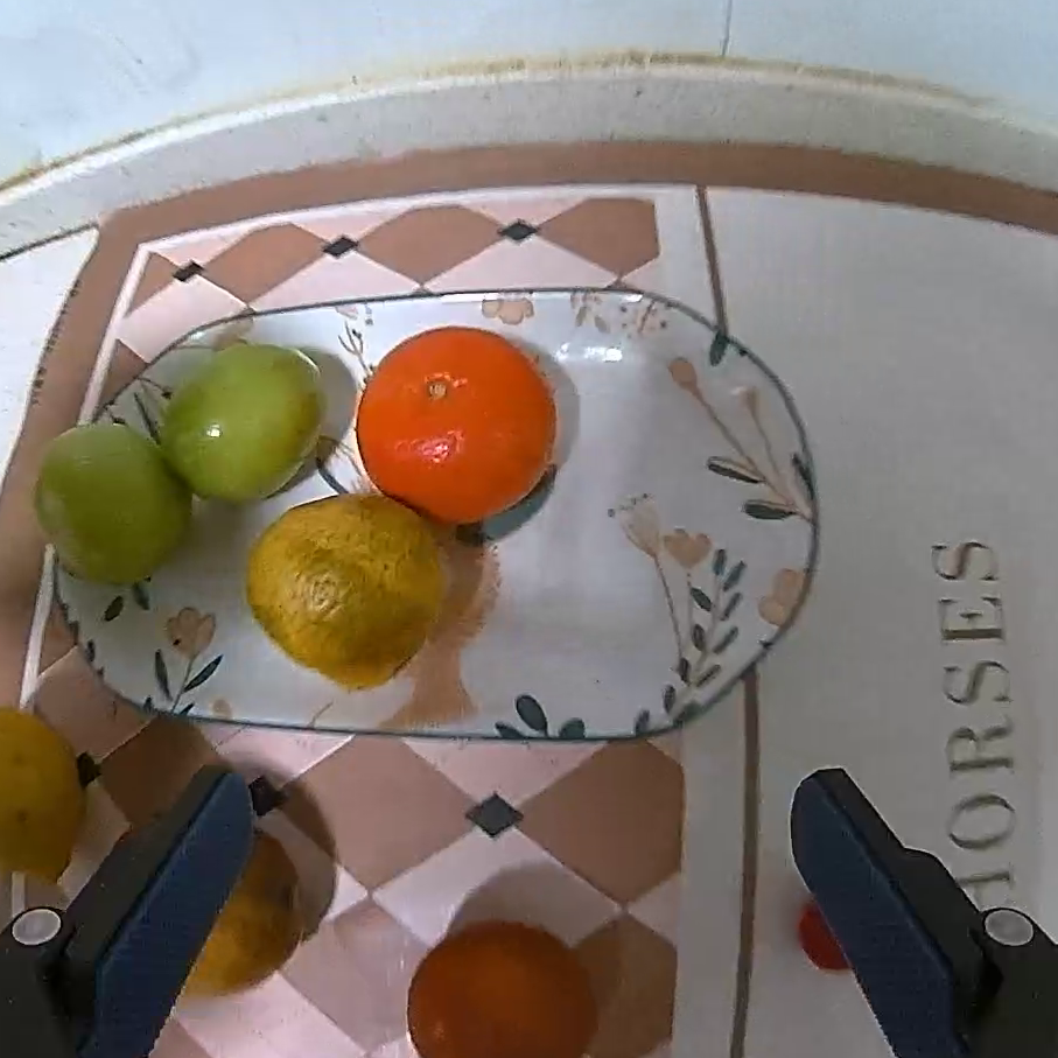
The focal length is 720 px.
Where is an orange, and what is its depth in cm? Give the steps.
Pixel: (455, 424)
Edges: (369, 378), (546, 466)
Size in the image = sqrt((546 - 369)^2 + (466 - 378)^2) = 198 px
Actual size: about 6.1 cm
Depth = focal length * actual size / size in the image = 720 * 6.1 / 198 = 22.2 cm
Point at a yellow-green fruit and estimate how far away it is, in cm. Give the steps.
Pixel: (345, 581)
Edges: (277, 520), (421, 644)
Size in the image = sqrt((421 - 277)^2 + (644 - 520)^2) = 190 px
Actual size: about 5.3 cm
Depth = focal length * actual size / size in the image = 720 * 5.3 / 190 = 20.1 cm
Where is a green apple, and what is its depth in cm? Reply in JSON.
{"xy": [242, 424], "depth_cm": 21.8}
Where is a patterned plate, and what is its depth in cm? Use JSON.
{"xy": [604, 608], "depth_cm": 23.2}
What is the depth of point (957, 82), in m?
0.242
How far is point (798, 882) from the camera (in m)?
0.207
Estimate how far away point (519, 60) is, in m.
0.271
